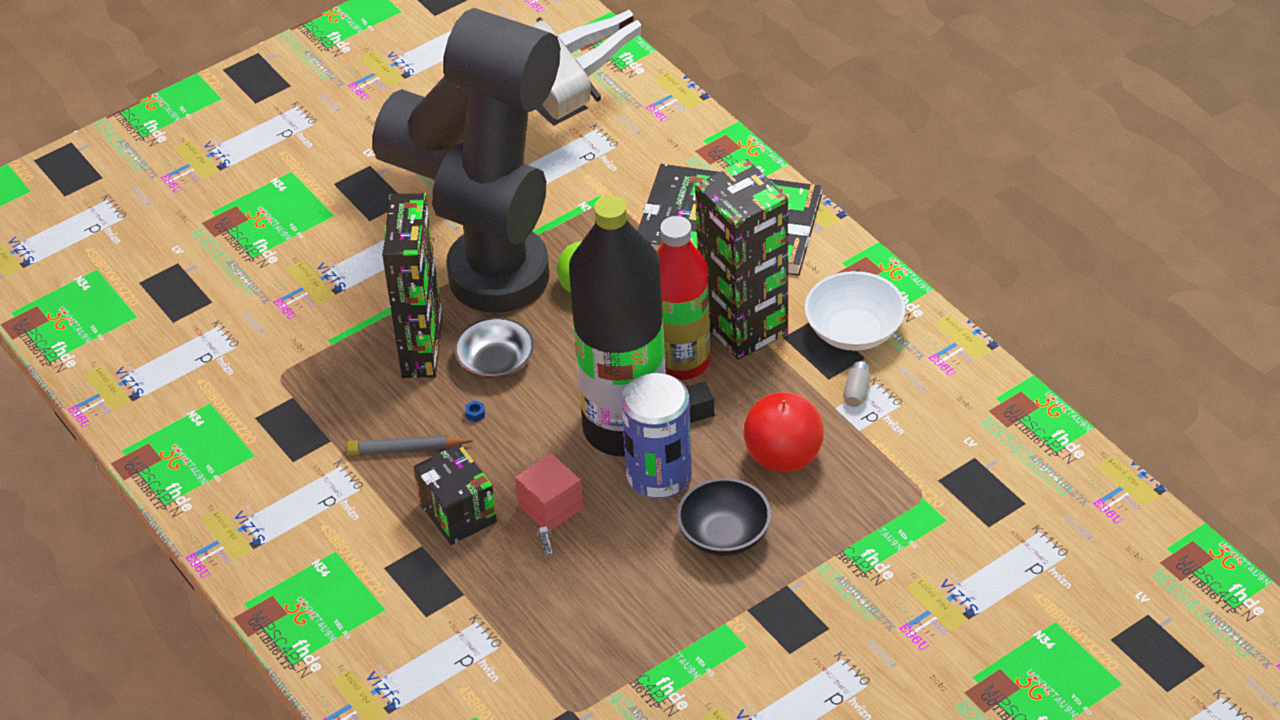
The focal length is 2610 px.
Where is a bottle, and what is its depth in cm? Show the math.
Location: (614, 319)
Opposite edges: (574, 328), (662, 322)
Span in pixels = sqrt((662 - 574)^2 + (328 - 322)^2) = 88 px
Actual span: about 8.5 cm
Depth = focal length * actual span / span in pixels = 2610 * 8.5 / 88 = 252.1 cm
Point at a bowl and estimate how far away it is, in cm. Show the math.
Location: (854, 310)
Opposite edges: (805, 311), (904, 311)
Span in pixels = 904 - 805 = 99 px
Actual span: about 10.4 cm
Depth = focal length * actual span / span in pixels = 2610 * 10.4 / 99 = 274.2 cm
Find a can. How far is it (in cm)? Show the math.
Location: (657, 435)
Opposite edges: (624, 438), (689, 433)
Span in pixels = sqrt((689 - 624)^2 + (438 - 433)^2) = 65 px
Actual span: about 6.4 cm
Depth = focal length * actual span / span in pixels = 2610 * 6.4 / 65 = 257.0 cm
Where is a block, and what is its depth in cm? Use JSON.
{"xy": [700, 402], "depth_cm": 266.5}
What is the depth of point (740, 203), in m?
2.61
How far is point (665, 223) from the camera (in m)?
2.60
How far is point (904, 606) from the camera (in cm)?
251.3
